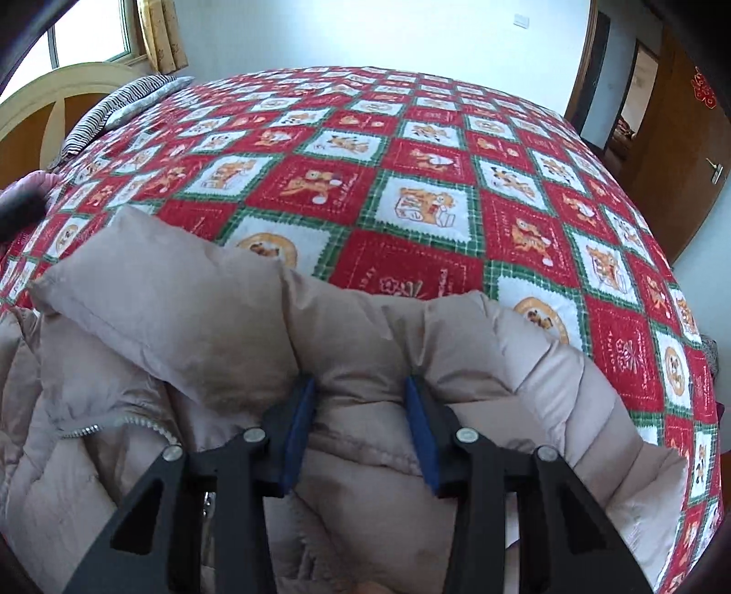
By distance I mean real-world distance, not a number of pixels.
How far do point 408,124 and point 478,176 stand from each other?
139mm

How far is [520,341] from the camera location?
0.122 metres

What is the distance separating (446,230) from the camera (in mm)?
178

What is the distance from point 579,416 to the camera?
101 mm

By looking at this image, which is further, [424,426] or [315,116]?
[315,116]

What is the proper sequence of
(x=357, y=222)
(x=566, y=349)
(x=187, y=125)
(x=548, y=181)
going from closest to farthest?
(x=566, y=349)
(x=357, y=222)
(x=548, y=181)
(x=187, y=125)

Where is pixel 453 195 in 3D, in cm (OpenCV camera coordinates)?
(7.7, -9.2, 20.2)

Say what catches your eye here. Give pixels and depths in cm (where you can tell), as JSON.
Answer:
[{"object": "curved headboard", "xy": [69, 101]}, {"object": "beige padded jacket", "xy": [347, 366], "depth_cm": 11.1}]

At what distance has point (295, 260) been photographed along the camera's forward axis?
16.0 cm

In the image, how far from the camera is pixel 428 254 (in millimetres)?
167

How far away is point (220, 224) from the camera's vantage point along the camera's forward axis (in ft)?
0.584

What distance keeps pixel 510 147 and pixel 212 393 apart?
40.5 centimetres

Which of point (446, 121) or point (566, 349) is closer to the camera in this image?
point (566, 349)

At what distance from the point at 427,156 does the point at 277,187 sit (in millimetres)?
148

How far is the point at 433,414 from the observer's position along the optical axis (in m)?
0.086

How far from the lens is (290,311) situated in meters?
0.121

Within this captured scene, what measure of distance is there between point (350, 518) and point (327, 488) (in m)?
0.015

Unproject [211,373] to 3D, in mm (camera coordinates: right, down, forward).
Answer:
(-62, 26, 104)
